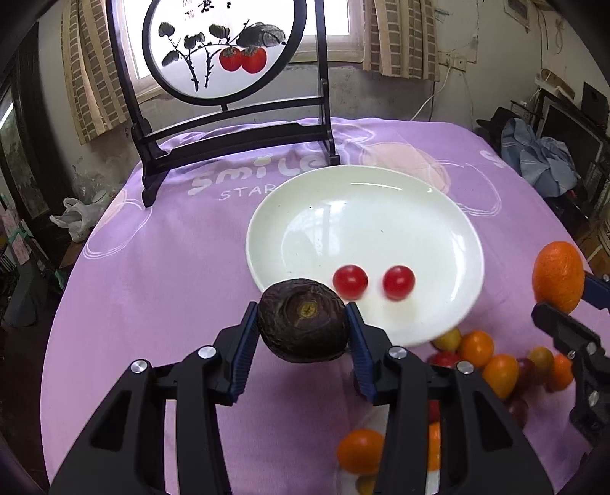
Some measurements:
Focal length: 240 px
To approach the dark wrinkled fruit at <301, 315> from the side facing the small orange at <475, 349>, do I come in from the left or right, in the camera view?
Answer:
right
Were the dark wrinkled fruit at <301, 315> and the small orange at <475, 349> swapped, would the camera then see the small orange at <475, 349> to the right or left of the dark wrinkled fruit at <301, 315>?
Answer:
left
